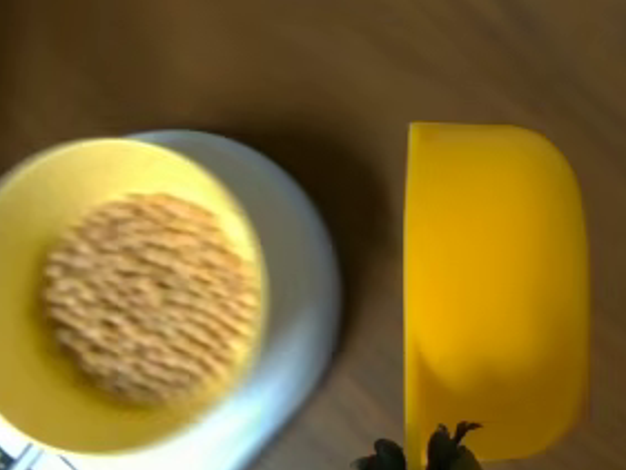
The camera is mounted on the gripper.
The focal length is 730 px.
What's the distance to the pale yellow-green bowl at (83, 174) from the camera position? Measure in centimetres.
28.5
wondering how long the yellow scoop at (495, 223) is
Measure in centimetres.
5.5
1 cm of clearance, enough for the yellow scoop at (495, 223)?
No
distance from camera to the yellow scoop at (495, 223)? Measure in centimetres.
11.3
